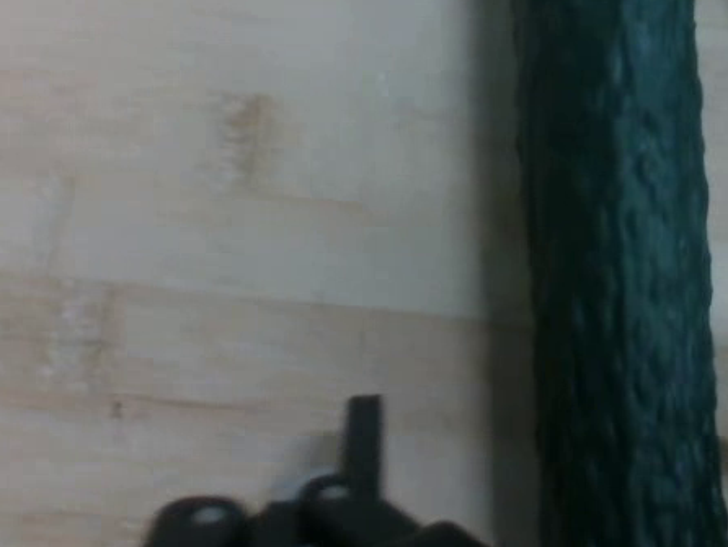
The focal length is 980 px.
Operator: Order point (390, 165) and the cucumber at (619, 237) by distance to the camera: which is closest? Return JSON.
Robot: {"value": "cucumber at (619, 237)"}
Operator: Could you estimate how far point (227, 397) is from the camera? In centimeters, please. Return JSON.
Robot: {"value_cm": 21.2}
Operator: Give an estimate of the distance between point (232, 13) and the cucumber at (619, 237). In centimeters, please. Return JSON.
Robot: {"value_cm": 10.9}
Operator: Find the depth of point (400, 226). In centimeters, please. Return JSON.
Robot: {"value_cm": 22.2}
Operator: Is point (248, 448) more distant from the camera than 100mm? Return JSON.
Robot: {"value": true}
